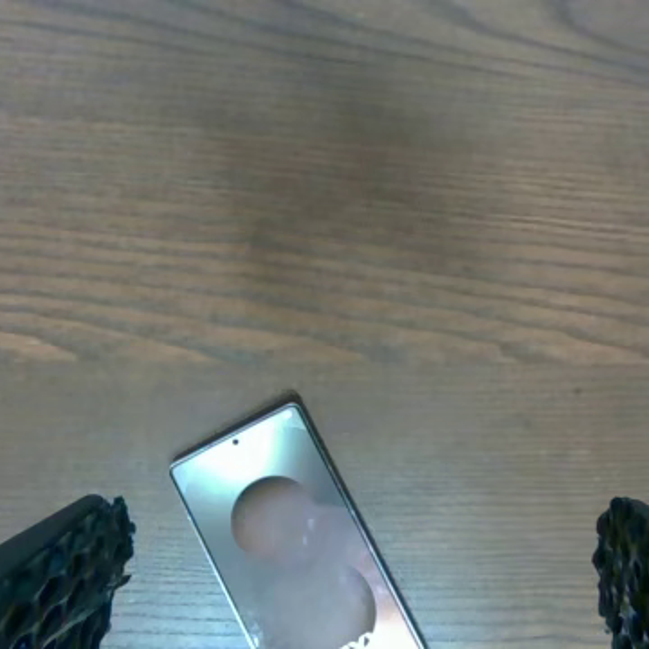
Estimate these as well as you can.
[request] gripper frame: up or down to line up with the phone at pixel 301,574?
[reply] Down
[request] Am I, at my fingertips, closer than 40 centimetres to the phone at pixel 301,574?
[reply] Yes
